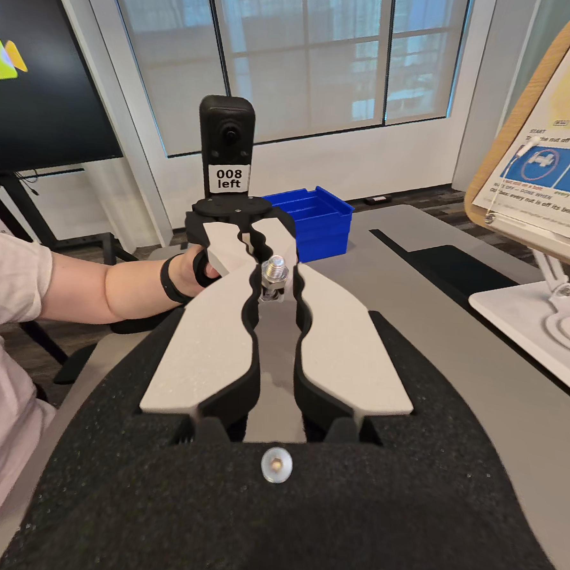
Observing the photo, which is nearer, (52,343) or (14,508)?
(14,508)

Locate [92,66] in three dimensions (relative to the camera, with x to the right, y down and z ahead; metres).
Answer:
(-1.354, -1.534, 1.782)

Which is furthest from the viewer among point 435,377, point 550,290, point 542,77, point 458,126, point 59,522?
point 458,126

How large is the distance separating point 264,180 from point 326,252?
97.80 inches

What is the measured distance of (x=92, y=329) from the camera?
1.602m

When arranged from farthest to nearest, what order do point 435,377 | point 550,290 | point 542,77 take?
point 550,290 → point 542,77 → point 435,377

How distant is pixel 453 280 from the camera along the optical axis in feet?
1.493

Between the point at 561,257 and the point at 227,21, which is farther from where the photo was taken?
the point at 227,21

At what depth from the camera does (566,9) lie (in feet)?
6.961

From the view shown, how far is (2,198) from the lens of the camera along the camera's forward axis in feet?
6.675

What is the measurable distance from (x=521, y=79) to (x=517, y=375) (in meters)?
3.389

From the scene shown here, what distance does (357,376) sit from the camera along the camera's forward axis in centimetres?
7.1

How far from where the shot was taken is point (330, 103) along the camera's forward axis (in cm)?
259.6

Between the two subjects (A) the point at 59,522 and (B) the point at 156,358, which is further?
(B) the point at 156,358

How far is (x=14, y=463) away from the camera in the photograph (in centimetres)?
28.6

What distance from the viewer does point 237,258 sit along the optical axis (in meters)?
0.170

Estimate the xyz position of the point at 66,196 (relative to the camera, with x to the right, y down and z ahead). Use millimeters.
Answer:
(-2105, -852, 2423)

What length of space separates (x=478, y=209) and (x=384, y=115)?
9.917 ft

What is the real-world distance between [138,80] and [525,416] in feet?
9.968

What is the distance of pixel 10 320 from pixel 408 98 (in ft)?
11.455

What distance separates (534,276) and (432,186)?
3.435 m

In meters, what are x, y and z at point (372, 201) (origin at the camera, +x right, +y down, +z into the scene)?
(1.000, -0.956, 2.999)

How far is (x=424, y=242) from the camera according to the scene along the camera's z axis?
577 millimetres
